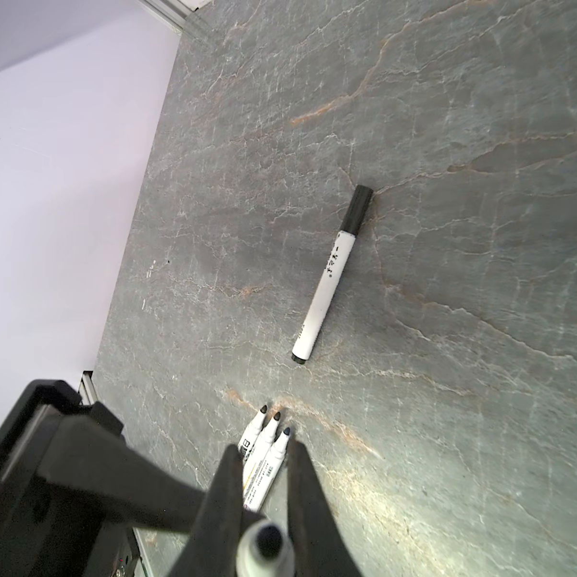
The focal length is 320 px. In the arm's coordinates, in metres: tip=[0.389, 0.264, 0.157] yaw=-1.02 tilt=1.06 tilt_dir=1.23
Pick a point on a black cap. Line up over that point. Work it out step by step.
Black cap: pixel (361, 199)
Where the gripper would land: (443, 419)
Gap right in the image ≈ -0.031 m
Gap up in the image ≈ 0.140 m
Image right, in the arm's axes = (cos(yaw), sin(yaw)) = (cos(-1.02), sin(-1.02)) = (0.523, -0.852)
Image up, in the arm's axes = (-sin(yaw), cos(yaw)) = (0.852, 0.523)
Move = gap right × image right + gap up × image up = -0.031 × (0.523, -0.852) + 0.140 × (0.852, 0.523) = (0.103, 0.100) m
Target = tip + move = (0.389, 0.264) + (0.103, 0.100) = (0.492, 0.364) m
Distance to move = √(0.103² + 0.100²) = 0.144 m
Lined up before the move (within 0.02 m)? 0.144 ≥ 0.02, so no
